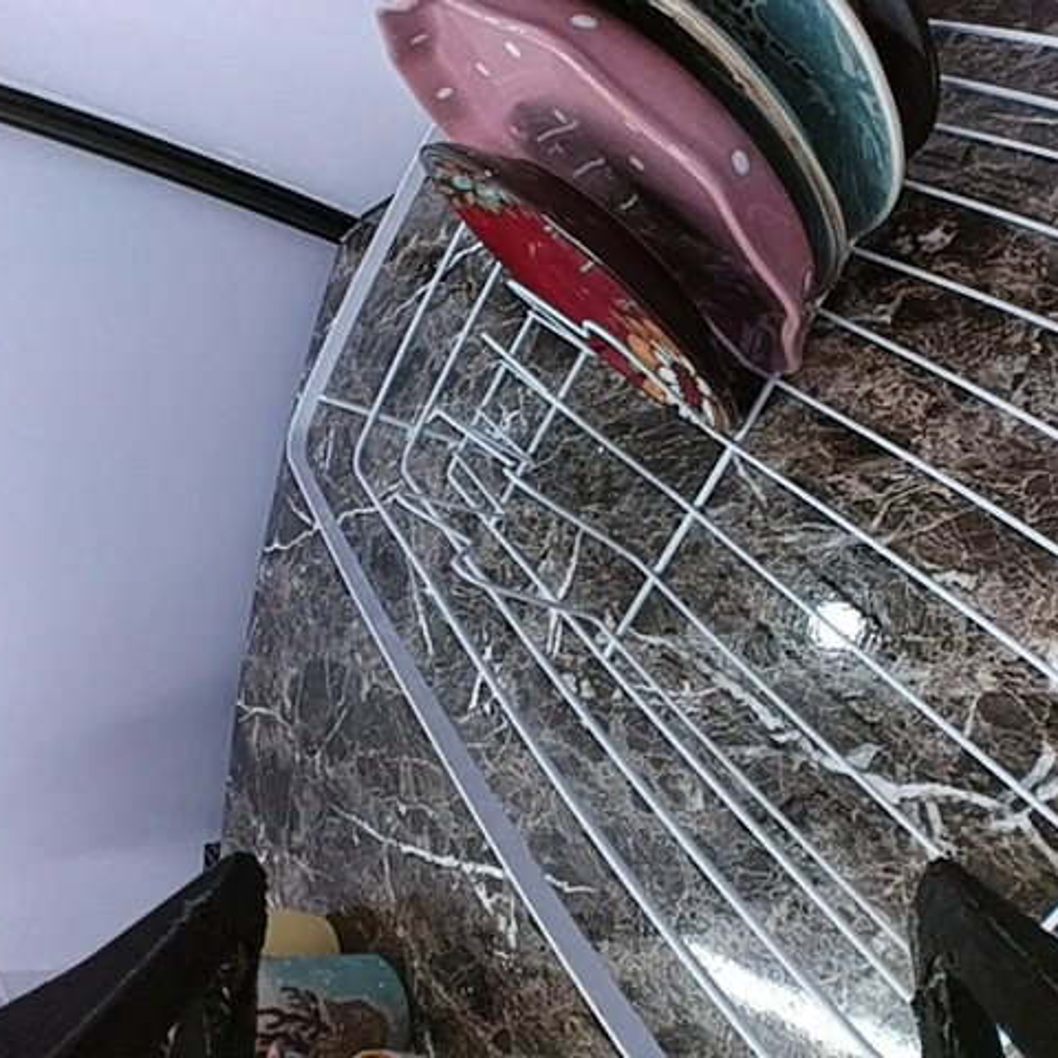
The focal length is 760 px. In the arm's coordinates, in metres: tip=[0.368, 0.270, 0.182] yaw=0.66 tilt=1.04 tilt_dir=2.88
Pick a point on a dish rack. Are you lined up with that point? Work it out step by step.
Dish rack: pixel (693, 605)
Where the gripper would land, going straight down: (978, 807)
Gap right in the image ≈ -0.115 m
Gap up in the image ≈ 0.085 m
Image right, in the arm's axes = (cos(yaw), sin(yaw)) = (cos(0.66), sin(0.66)) = (0.790, 0.613)
Image up, in the arm's axes = (-sin(yaw), cos(yaw)) = (-0.613, 0.790)
Move = gap right × image right + gap up × image up = -0.115 × (0.790, 0.613) + 0.085 × (-0.613, 0.790) = (-0.143, -0.003) m
Goal = tip + move = (0.368, 0.270) + (-0.143, -0.003) = (0.225, 0.267) m
Distance to move = √((-0.143)² + (-0.003)²) = 0.143 m
Lined up (within 0.02 m)? 0.143 ≥ 0.02, so no
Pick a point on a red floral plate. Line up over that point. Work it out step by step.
Red floral plate: pixel (512, 192)
Where the gripper would land, going straight down: (978, 807)
Gap right in the image ≈ -0.055 m
Gap up in the image ≈ 0.173 m
Image right, in the arm's axes = (cos(yaw), sin(yaw)) = (cos(0.66), sin(0.66)) = (0.790, 0.613)
Image up, in the arm's axes = (-sin(yaw), cos(yaw)) = (-0.613, 0.790)
Move = gap right × image right + gap up × image up = -0.055 × (0.790, 0.613) + 0.173 × (-0.613, 0.790) = (-0.149, 0.103) m
Goal = tip + move = (0.368, 0.270) + (-0.149, 0.103) = (0.219, 0.373) m
Distance to move = √((-0.149)² + 0.103²) = 0.181 m
Lined up to begin with (within 0.02 m)? 0.181 ≥ 0.02, so no
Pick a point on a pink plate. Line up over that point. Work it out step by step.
Pink plate: pixel (488, 65)
Where the gripper would land, going straight down: (978, 807)
Gap right in the image ≈ -0.073 m
Gap up in the image ≈ 0.249 m
Image right, in the arm's axes = (cos(yaw), sin(yaw)) = (cos(0.66), sin(0.66)) = (0.790, 0.613)
Image up, in the arm's axes = (-sin(yaw), cos(yaw)) = (-0.613, 0.790)
Move = gap right × image right + gap up × image up = -0.073 × (0.790, 0.613) + 0.249 × (-0.613, 0.790) = (-0.210, 0.152) m
Goal = tip + move = (0.368, 0.270) + (-0.210, 0.152) = (0.158, 0.422) m
Distance to move = √((-0.210)² + 0.152²) = 0.259 m
Lined up to begin with (within 0.02 m)? 0.259 ≥ 0.02, so no
